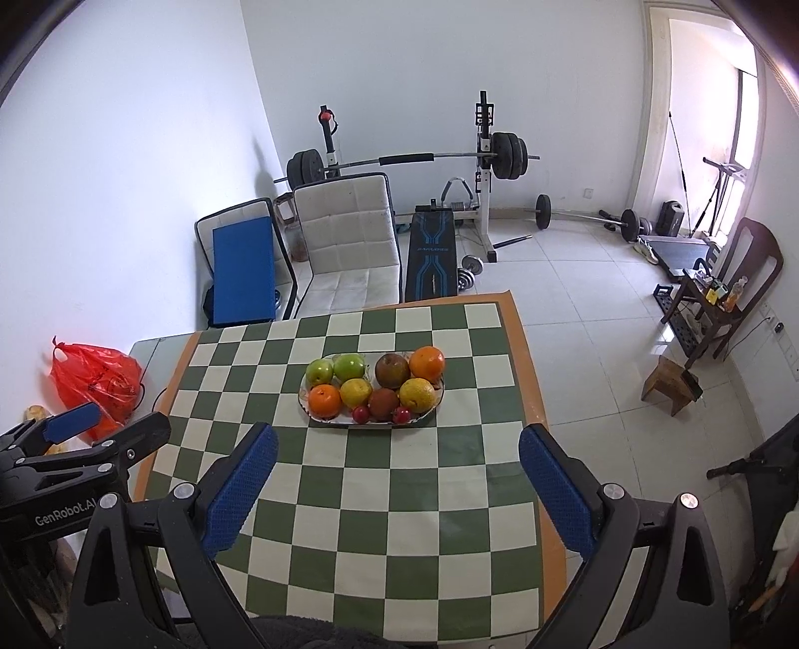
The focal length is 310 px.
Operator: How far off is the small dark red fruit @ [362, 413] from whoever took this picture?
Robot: Roughly 514 mm
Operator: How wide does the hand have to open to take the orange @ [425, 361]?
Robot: Roughly 62 mm
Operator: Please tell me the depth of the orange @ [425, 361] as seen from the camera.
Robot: Roughly 539 mm
